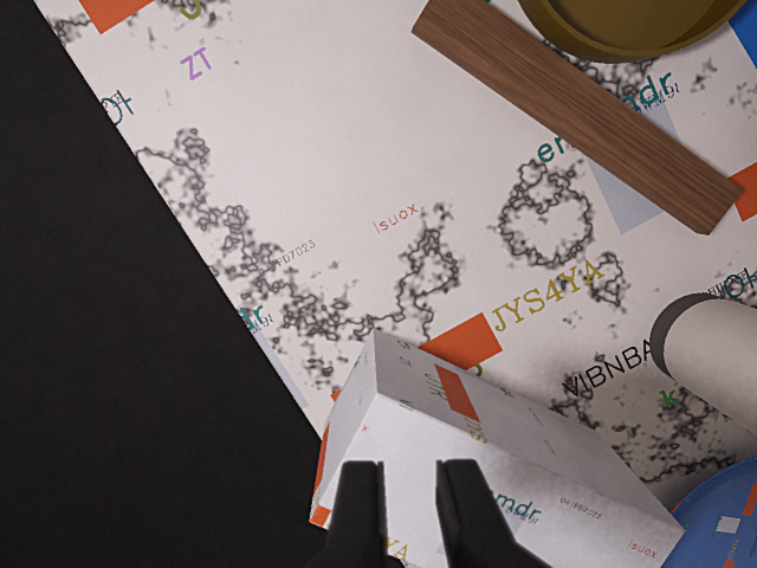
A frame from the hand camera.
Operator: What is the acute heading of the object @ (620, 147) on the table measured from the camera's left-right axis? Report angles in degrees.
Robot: 32°
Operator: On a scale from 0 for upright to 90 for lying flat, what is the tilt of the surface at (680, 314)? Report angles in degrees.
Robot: 1°
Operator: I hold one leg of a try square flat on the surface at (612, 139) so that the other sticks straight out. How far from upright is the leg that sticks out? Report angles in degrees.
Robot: 0°
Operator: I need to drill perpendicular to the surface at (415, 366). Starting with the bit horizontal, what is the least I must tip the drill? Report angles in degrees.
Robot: 0°
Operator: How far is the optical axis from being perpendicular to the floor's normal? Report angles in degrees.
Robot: 78°
